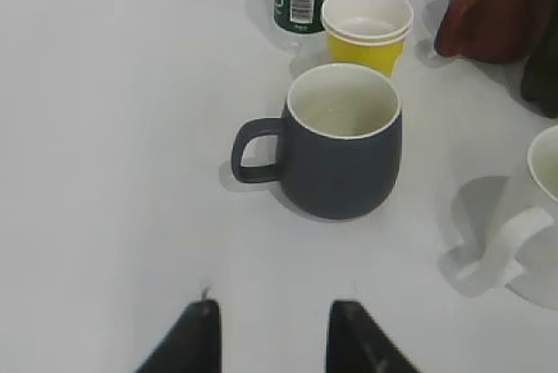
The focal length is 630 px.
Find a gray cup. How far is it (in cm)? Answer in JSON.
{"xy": [341, 142], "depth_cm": 38.8}
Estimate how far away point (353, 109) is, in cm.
44.8
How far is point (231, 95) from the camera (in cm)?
54.5
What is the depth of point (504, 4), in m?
0.527
